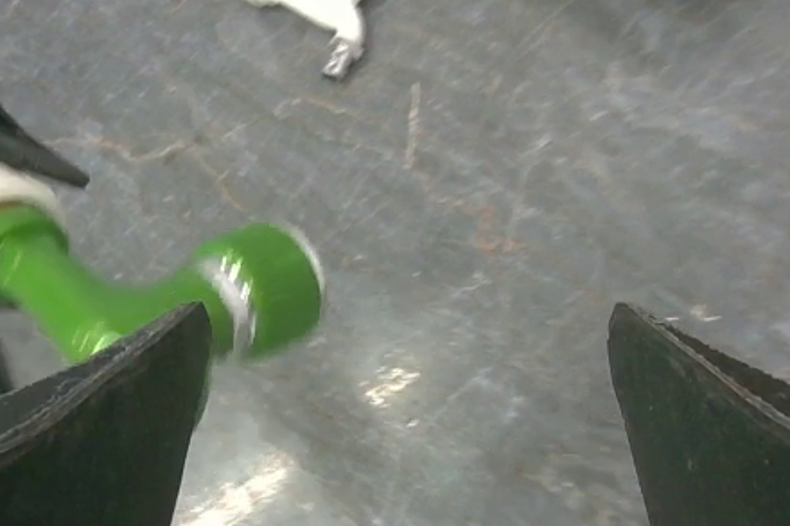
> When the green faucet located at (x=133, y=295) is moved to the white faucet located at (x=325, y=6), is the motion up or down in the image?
Up
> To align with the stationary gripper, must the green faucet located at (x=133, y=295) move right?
Yep
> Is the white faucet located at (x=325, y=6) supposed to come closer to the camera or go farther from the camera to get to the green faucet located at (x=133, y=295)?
Closer
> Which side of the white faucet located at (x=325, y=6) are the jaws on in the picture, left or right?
Right
